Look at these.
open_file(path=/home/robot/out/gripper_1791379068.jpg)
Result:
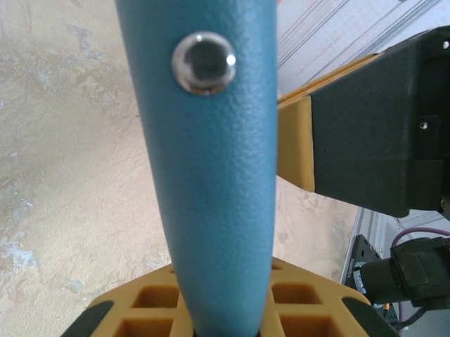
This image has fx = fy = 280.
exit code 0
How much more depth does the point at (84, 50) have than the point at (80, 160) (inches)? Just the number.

2.7

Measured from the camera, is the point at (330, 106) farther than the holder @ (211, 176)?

yes

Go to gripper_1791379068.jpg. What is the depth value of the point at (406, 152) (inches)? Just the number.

3.5

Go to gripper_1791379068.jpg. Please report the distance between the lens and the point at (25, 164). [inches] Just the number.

9.3

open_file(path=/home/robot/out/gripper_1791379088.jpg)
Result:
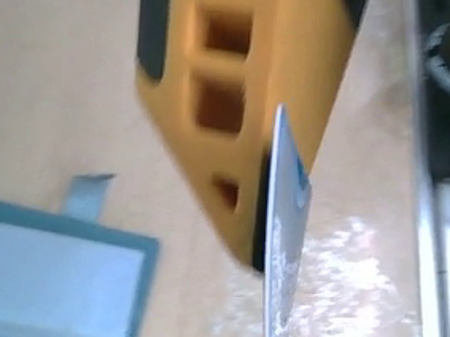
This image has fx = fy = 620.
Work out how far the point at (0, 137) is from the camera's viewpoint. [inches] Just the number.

15.6

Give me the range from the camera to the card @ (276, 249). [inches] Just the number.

3.6

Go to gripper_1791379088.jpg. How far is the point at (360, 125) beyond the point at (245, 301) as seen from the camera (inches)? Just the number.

2.5

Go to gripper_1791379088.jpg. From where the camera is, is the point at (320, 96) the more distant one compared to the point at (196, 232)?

no

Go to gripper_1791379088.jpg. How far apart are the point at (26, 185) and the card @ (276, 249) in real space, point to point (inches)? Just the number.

12.6

